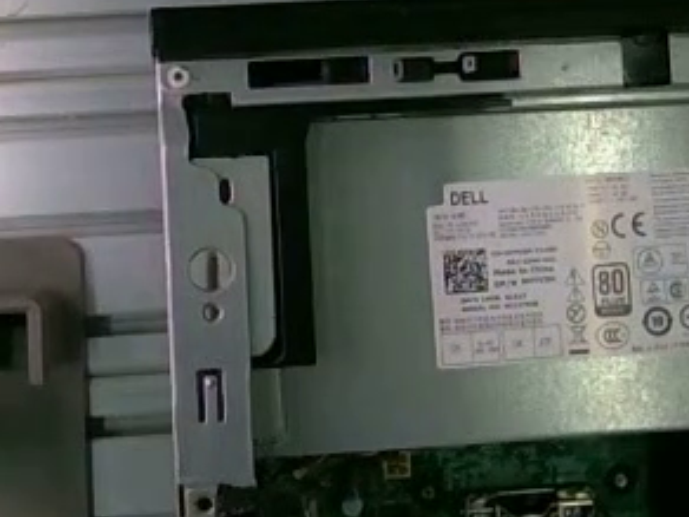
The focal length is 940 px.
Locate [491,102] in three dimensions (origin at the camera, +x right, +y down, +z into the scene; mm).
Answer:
(33, -35, 215)

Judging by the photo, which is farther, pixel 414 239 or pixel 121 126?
pixel 121 126

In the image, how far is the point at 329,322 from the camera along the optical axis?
0.217 meters

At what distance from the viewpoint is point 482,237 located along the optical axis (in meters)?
0.222

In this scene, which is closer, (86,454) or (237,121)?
(237,121)

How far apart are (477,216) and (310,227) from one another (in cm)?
3.9

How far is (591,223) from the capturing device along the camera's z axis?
226mm

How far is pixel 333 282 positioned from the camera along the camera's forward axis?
217 mm

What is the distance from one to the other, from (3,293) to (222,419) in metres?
0.186

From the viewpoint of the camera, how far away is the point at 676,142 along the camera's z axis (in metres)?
0.227

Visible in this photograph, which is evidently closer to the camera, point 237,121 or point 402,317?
point 237,121

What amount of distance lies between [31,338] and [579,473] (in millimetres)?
212

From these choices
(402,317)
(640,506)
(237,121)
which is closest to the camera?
(237,121)

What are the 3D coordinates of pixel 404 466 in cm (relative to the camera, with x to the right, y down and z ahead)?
(2.1, 7.5, 35.6)

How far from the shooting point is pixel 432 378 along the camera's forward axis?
222 millimetres

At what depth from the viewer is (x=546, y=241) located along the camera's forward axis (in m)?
0.224

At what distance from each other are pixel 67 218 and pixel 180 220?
179 mm

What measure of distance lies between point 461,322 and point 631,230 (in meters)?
0.045

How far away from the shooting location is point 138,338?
36.6cm

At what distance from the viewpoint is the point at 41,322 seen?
1.037 feet

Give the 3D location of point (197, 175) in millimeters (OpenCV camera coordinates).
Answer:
(-31, -17, 196)

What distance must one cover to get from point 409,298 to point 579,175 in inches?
1.91

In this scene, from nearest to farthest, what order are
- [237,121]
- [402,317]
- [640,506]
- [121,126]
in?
[237,121], [402,317], [121,126], [640,506]
